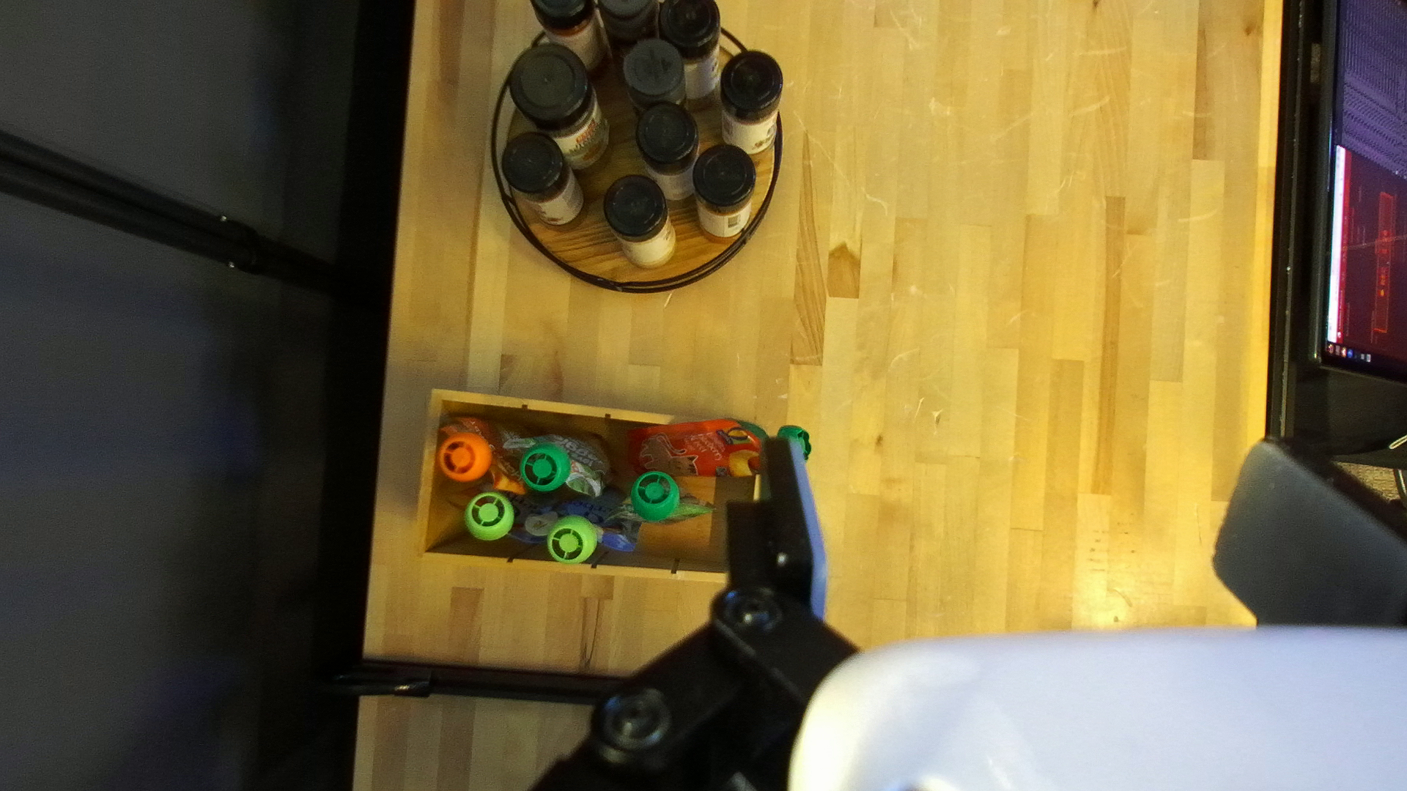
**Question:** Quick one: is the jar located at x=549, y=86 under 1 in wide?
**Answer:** No

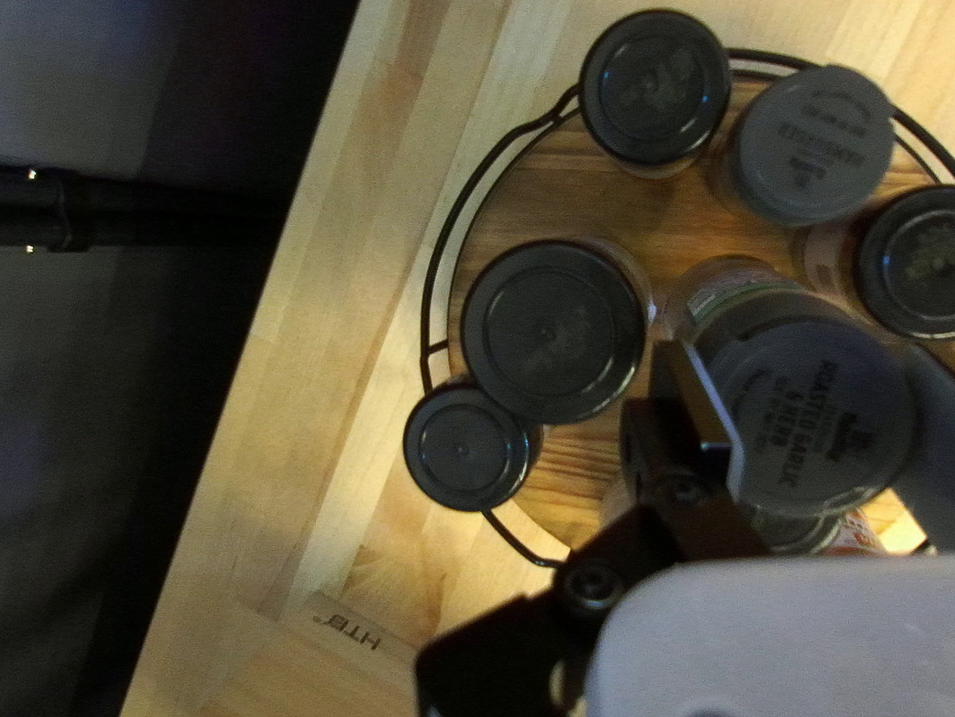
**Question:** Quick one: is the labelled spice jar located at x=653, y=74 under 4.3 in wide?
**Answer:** Yes

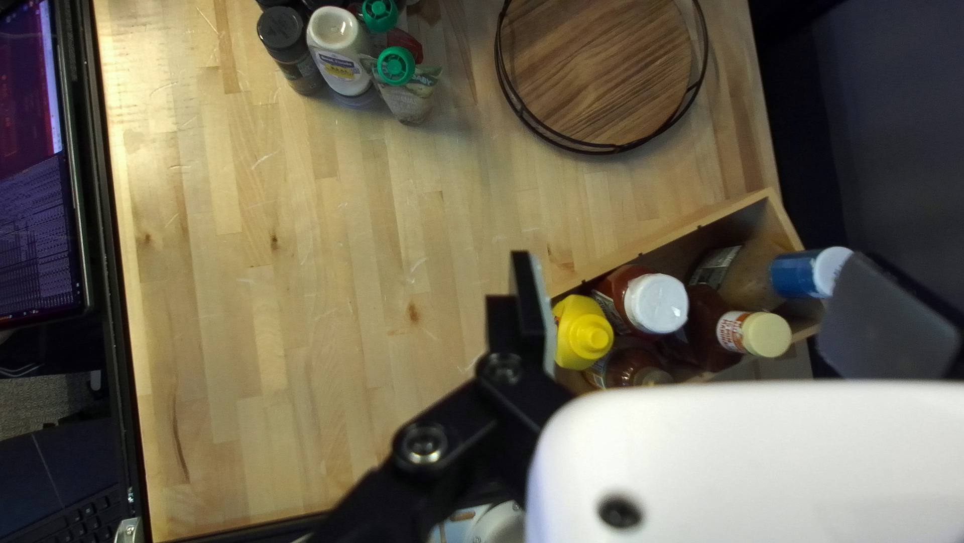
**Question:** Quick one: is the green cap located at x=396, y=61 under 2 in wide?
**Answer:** Yes

